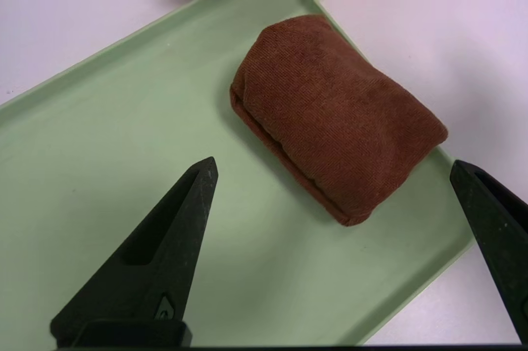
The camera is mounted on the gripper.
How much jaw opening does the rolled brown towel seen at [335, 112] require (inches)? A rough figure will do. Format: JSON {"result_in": 3}
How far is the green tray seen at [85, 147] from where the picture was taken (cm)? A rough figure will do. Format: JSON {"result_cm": 22}
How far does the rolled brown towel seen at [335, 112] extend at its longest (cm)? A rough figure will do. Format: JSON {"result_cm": 12}
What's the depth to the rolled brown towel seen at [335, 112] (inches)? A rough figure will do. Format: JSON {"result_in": 7}
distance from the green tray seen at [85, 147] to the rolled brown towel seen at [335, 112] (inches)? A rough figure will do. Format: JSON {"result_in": 7}
